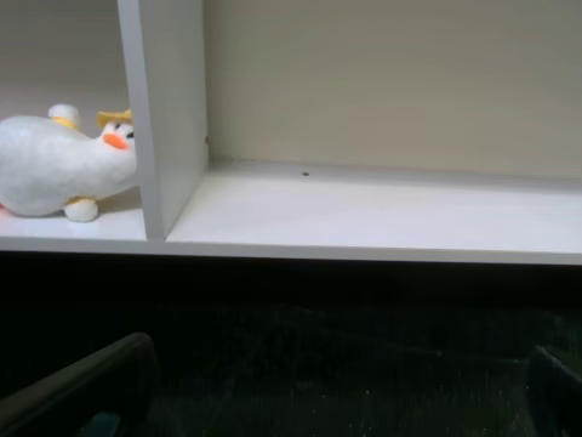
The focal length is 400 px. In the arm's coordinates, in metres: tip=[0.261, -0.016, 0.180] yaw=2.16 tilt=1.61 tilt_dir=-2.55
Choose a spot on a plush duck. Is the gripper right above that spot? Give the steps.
Plush duck: pixel (52, 169)
Where the gripper would land: below the image
Offset right in the image ≈ -0.216 m
Offset up in the image ≈ 0.195 m
Image right, in the arm's axes = (cos(yaw), sin(yaw)) = (cos(2.16), sin(2.16)) = (-0.556, 0.831)
Image up, in the arm's axes = (-sin(yaw), cos(yaw)) = (-0.831, -0.556)
Move = offset right × image right + offset up × image up = -0.216 × (-0.556, 0.831) + 0.195 × (-0.831, -0.556) = (-0.042, -0.288) m
Goal = tip + move = (0.261, -0.016) + (-0.042, -0.288) = (0.219, -0.304) m
Distance to move = √((-0.042)² + (-0.288)²) = 0.291 m
Lined up (within 0.02 m)? 0.291 ≥ 0.02, so no
